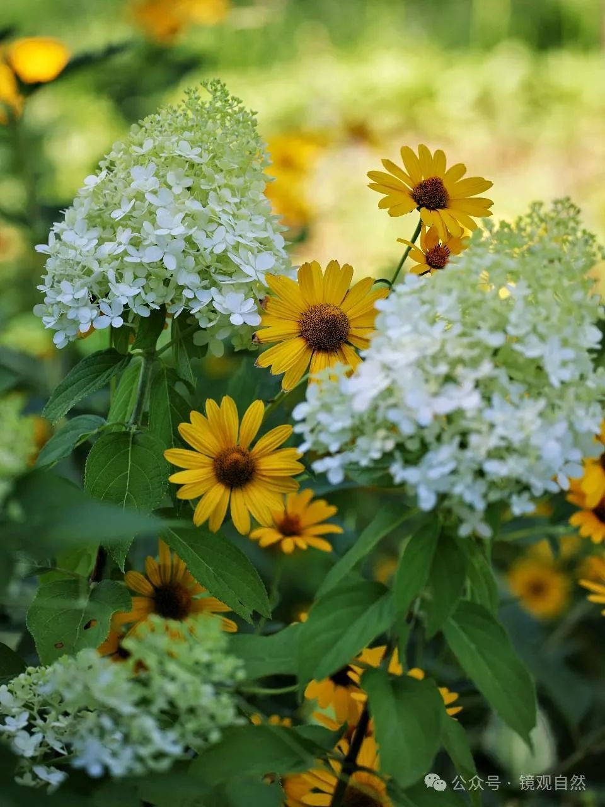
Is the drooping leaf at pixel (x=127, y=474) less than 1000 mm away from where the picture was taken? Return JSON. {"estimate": true}
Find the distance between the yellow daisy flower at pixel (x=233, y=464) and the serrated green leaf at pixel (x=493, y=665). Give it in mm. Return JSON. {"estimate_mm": 165}
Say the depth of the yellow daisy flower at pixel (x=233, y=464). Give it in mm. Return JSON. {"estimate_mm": 708}
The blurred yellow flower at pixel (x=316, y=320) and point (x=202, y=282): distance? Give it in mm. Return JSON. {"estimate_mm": 59}
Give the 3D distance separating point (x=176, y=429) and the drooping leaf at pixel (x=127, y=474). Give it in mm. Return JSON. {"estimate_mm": 41}
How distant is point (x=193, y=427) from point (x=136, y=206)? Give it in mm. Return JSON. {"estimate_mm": 110}
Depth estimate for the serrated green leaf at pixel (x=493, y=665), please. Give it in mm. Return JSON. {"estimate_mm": 624}
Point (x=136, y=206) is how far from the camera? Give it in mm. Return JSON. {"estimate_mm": 702}
